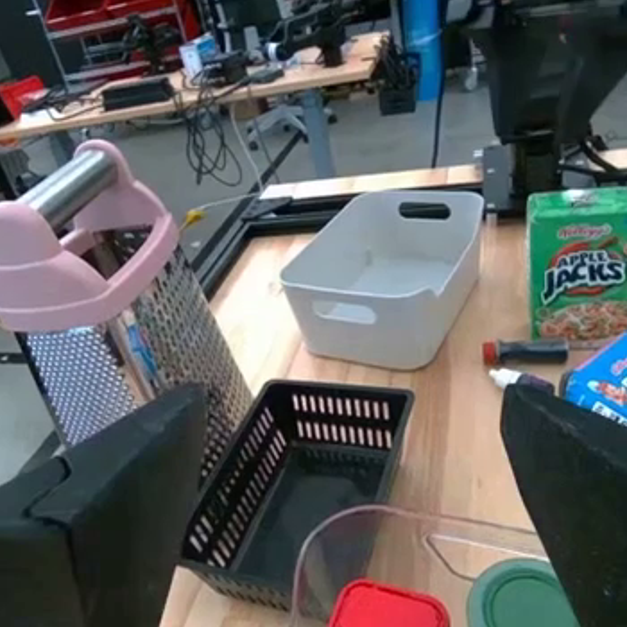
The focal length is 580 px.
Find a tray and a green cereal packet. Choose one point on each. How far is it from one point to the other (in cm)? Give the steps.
Tray: pixel (310, 459), depth ≈ 43.1 cm
Green cereal packet: pixel (584, 221), depth ≈ 41.8 cm
Difference across the image ≈ 26.5 cm
Depth difference = 43.1 - 41.8 = 1.3 cm
Total distance = √(difference across the image² + depth difference²) = √(26.5² + 1.3²) = 26.5 cm
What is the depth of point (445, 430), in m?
0.430
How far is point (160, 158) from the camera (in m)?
3.848
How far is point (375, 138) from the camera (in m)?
3.532
